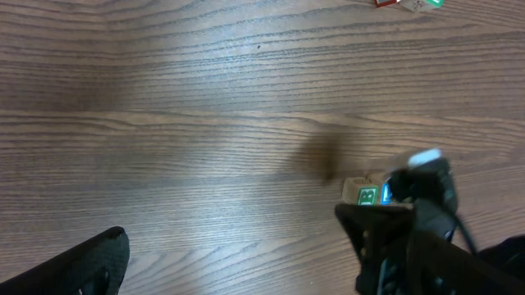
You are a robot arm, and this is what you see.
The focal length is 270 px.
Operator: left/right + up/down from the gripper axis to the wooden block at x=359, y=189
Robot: Right by 12.0 centimeters; down by 11.9 centimeters
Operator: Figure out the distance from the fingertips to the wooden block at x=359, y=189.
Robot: Roughly 26.4 centimeters
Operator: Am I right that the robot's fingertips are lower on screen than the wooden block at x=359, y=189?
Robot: Yes
